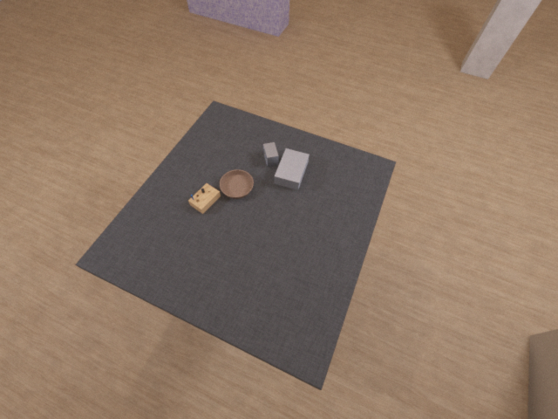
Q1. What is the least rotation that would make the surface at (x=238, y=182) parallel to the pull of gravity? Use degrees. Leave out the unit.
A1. 90

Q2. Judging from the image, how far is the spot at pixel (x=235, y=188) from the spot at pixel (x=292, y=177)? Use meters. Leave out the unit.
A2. 0.191

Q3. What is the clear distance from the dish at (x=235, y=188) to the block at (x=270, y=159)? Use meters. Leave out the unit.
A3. 0.076

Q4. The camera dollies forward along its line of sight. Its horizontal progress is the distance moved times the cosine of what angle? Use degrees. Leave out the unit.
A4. 59

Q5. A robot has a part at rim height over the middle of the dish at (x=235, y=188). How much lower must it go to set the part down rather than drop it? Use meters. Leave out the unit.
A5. 0.017

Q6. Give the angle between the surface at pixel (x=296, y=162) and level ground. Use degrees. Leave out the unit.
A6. 0

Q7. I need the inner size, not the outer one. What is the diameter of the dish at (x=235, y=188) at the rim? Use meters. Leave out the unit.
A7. 0.106

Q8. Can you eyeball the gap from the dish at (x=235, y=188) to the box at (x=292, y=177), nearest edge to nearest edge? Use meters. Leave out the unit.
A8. 0.069

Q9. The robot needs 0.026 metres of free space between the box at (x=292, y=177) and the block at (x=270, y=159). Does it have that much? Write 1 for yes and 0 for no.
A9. 0

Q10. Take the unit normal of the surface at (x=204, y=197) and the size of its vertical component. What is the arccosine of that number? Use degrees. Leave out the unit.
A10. 1

